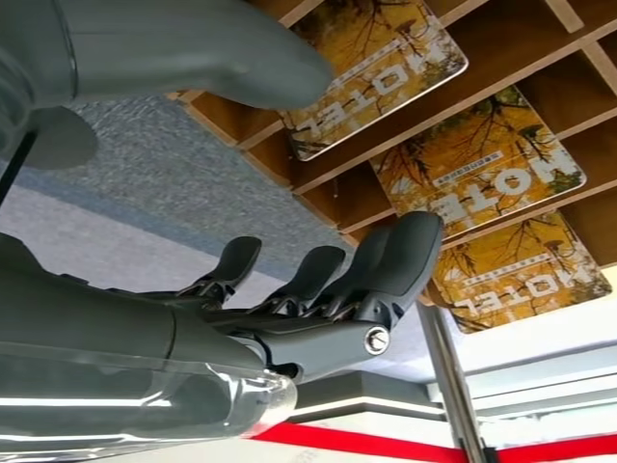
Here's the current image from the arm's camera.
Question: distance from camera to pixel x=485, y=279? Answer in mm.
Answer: 181 mm

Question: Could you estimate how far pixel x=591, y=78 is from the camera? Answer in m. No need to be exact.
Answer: 0.15 m

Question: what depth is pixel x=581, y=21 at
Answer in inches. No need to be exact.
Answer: 5 in

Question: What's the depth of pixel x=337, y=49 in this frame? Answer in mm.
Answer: 148 mm

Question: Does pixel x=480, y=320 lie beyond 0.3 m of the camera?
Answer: No

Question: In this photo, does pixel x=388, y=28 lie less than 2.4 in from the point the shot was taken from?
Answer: No

